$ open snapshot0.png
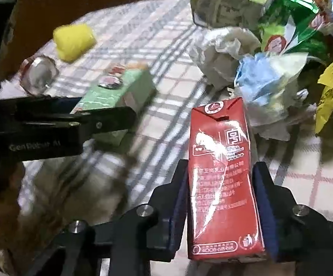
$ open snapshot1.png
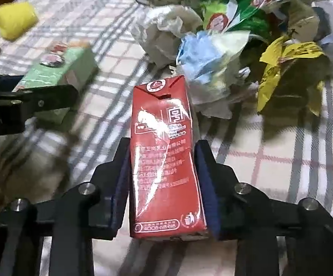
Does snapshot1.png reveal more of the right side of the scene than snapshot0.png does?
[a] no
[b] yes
b
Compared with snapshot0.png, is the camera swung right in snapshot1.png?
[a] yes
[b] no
a
